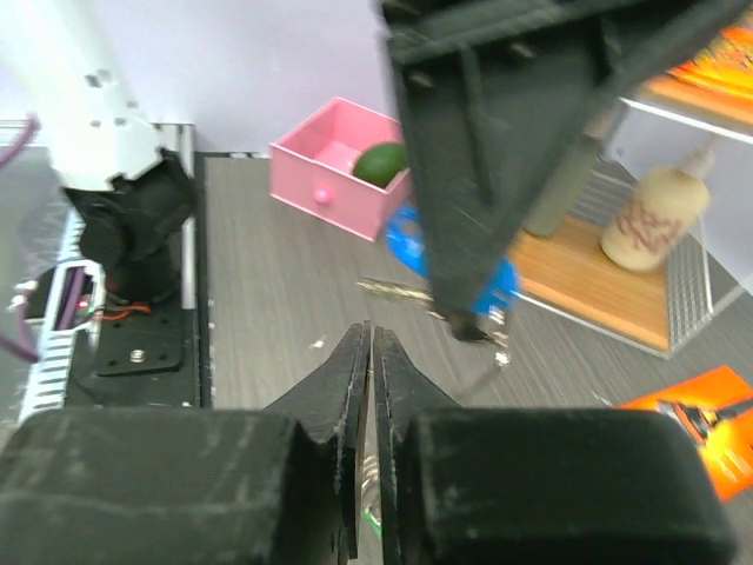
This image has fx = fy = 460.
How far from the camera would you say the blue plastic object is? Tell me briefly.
6.0 in or so.
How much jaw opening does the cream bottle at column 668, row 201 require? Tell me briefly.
roughly 3.0 in
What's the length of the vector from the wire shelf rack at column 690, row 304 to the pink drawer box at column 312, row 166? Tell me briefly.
roughly 17.8 in
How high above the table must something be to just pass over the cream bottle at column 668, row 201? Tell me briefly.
Its top is 6.3 in up.
